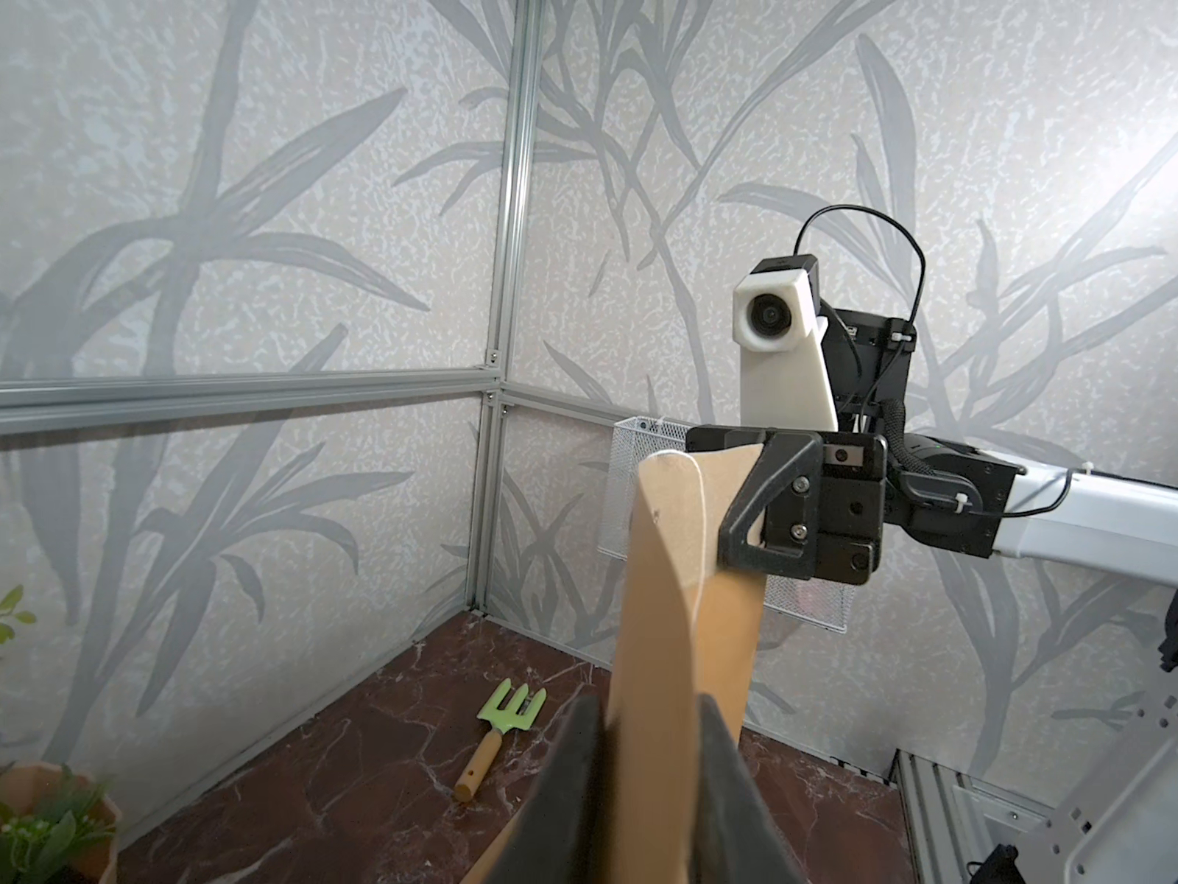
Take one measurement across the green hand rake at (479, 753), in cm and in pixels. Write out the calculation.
True span ≈ 16.5 cm
Edges: (453, 790), (527, 687)
Apparent span = √((527 - 453)² + (790 - 687)²) = 127 px
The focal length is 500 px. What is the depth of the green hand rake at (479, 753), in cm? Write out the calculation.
Depth = focal length × true span / apparent span = 500 × 16.5 / 127 = 65.0 cm
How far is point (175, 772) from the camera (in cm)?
50.8
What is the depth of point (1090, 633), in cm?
62.1
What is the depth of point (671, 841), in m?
0.067
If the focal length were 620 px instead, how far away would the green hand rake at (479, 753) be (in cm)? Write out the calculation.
Depth = focal length × true span / apparent span = 620 × 16.5 / 127 = 80.6 cm
